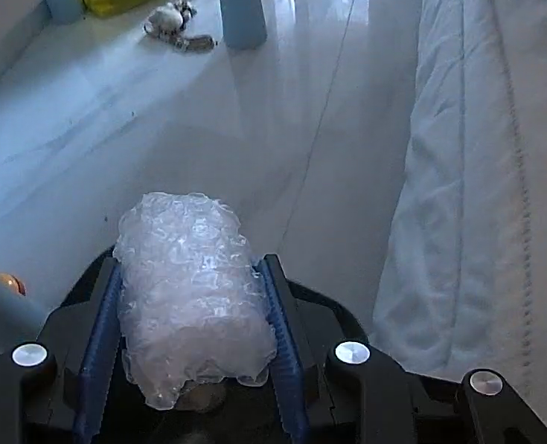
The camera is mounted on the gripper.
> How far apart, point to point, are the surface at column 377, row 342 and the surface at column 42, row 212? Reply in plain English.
It comes to 0.602 m.
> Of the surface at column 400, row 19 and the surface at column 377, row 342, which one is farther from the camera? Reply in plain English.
The surface at column 400, row 19.
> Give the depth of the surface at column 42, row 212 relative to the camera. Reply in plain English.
Looks like 0.679 m.
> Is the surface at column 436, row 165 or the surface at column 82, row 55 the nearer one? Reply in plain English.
It looks like the surface at column 436, row 165 is nearer.
